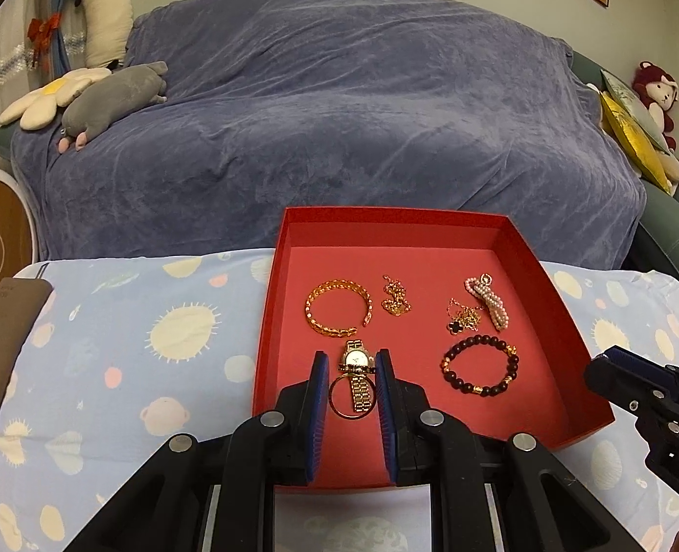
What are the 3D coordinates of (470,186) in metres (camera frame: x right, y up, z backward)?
(0.316, 0.221, -0.668)

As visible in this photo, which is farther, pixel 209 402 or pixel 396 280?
pixel 396 280

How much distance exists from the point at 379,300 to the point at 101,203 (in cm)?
83.6

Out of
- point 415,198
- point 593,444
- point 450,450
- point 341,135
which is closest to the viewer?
point 450,450

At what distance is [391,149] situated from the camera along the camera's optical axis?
63.5cm

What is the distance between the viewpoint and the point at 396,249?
0.317 metres

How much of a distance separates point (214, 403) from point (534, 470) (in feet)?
0.666

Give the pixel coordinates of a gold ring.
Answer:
[350, 398]

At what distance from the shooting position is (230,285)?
27.5 cm

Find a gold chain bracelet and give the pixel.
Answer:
(338, 307)

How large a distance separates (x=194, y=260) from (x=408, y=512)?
0.291 meters

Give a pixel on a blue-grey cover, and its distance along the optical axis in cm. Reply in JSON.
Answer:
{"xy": [352, 103], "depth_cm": 71.7}

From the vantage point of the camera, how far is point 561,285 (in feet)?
0.967

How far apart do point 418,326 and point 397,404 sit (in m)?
0.174

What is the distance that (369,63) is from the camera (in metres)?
0.822

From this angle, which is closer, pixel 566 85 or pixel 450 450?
pixel 450 450

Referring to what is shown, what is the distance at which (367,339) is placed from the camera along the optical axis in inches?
9.44

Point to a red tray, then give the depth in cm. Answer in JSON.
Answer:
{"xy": [274, 270], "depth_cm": 23.1}

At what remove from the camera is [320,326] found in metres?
0.239

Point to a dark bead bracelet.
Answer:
(480, 366)

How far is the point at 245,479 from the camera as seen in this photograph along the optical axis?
51mm

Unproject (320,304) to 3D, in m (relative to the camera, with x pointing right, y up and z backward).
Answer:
(-0.017, -0.025, -0.263)
